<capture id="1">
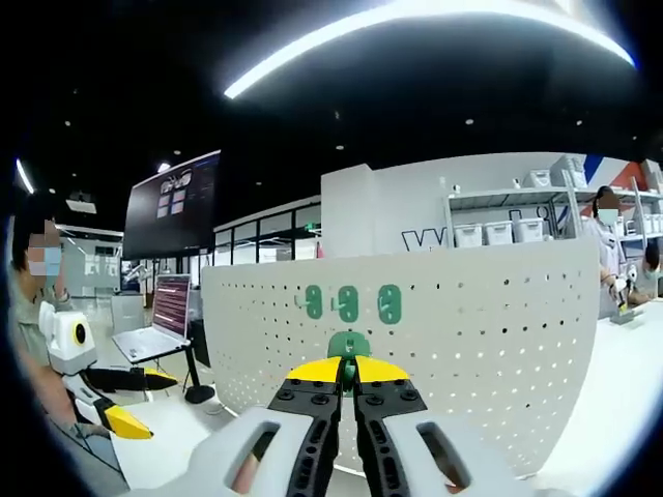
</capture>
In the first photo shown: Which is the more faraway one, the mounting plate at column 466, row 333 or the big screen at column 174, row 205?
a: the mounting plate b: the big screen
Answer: b
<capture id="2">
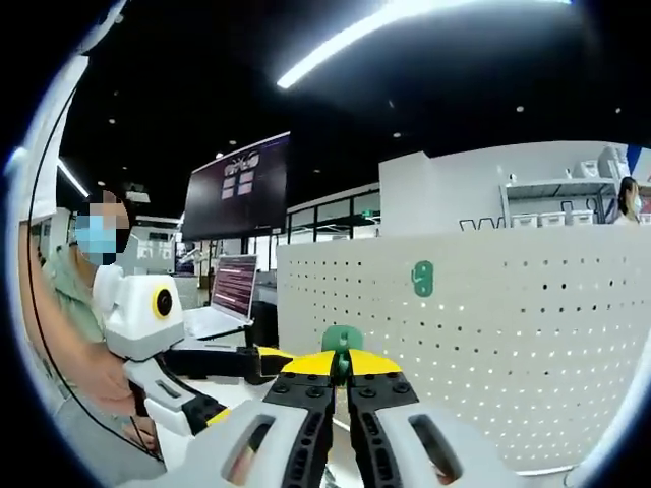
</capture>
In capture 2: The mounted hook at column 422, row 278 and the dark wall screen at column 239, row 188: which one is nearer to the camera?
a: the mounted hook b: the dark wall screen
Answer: a
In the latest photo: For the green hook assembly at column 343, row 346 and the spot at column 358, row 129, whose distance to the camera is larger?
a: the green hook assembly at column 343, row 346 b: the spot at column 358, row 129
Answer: b
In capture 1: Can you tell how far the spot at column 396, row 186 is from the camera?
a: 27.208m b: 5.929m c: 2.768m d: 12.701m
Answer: c
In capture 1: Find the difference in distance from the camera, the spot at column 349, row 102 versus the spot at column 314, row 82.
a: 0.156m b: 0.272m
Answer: b
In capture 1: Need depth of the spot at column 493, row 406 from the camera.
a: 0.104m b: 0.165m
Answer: b
